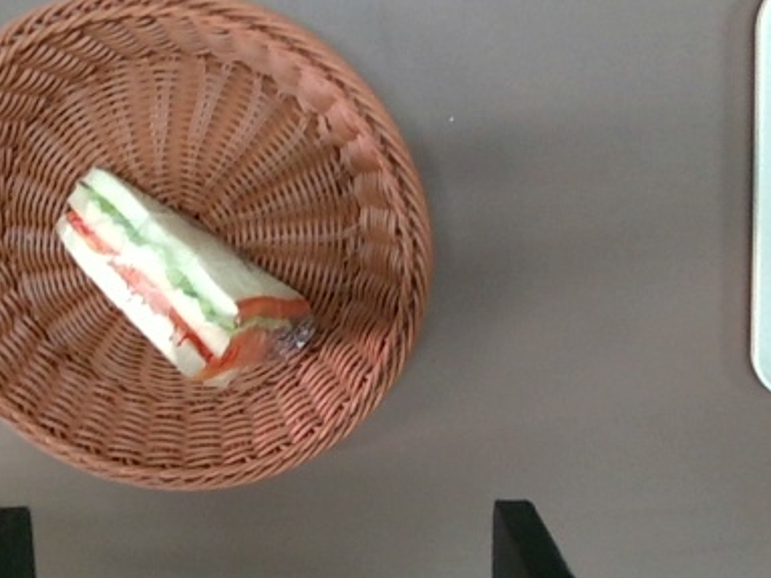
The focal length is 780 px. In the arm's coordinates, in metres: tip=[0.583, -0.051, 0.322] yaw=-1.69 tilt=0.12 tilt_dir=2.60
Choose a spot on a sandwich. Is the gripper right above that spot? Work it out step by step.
Sandwich: at (204, 307)
Where the gripper would land: (317, 176)
Gap right in the image ≈ -0.055 m
Gap up in the image ≈ -0.053 m
Image right, in the arm's axes = (cos(yaw), sin(yaw)) = (cos(-1.69), sin(-1.69)) = (-0.119, -0.993)
Image up, in the arm's axes = (-sin(yaw), cos(yaw)) = (0.993, -0.119)
Move = gap right * image right + gap up * image up = -0.055 * (-0.119, -0.993) + (-0.053) * (0.993, -0.119) = (-0.046, 0.061) m
Target = tip + move = (0.583, -0.051) + (-0.046, 0.061) = (0.537, 0.010) m
Length of the move = sqrt((-0.046)^2 + 0.061^2) = 0.076 m
Lined up (within 0.02 m)? 0.076 >= 0.02, so no
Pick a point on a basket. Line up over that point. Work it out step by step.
Basket: at (204, 97)
Where the gripper would land: (317, 176)
Gap right in the image ≈ -0.065 m
Gap up in the image ≈ 0.046 m
Image right, in the arm's axes = (cos(yaw), sin(yaw)) = (cos(-1.69), sin(-1.69)) = (-0.119, -0.993)
Image up, in the arm's axes = (-sin(yaw), cos(yaw)) = (0.993, -0.119)
Move = gap right * image right + gap up * image up = -0.065 * (-0.119, -0.993) + 0.046 * (0.993, -0.119) = (0.053, 0.059) m
Target = tip + move = (0.583, -0.051) + (0.053, 0.059) = (0.636, 0.008) m
Length of the move = sqrt(0.053^2 + 0.059^2) = 0.079 m
Lined up before moving (within 0.02 m)? 0.079 >= 0.02, so no
